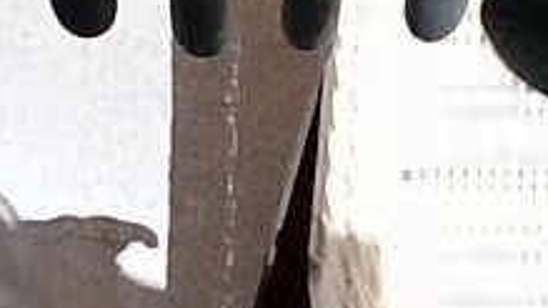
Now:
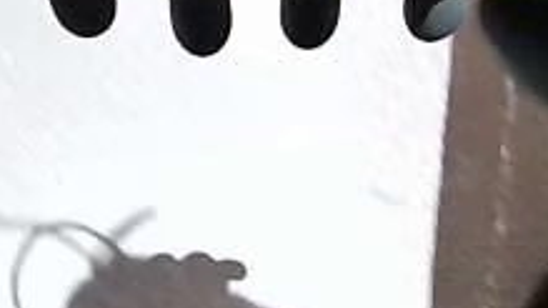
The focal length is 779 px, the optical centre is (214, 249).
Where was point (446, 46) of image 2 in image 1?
[162, 84]
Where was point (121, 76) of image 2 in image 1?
out of view
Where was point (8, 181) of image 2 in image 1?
out of view
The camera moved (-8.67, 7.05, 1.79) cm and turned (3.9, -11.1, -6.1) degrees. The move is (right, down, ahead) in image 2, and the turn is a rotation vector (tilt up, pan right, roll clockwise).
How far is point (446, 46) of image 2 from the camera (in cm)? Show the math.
Same point in image 1: (162, 84)
Lens distortion: small
With the camera's turn undone = (162, 84) rotated by (-3.9, 11.1, 6.1) degrees = (328, 141)
Disparity in x = 328 − 446 = -118 px
Pixels from centre = 328 − 214 = 114 px
Depth = (focal length × move right − pixels from centre × move ahead) / disparity = (779 × (-8.67) − 114 × 1.79) / (-118) = (-6753.93 − 204.06) / (-118) = -6957.99 / (-118) = 59.0 cm
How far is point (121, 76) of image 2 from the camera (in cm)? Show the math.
Same point in image 1: out of view, so can't triangulate
Depth ≈ 55.5 cm
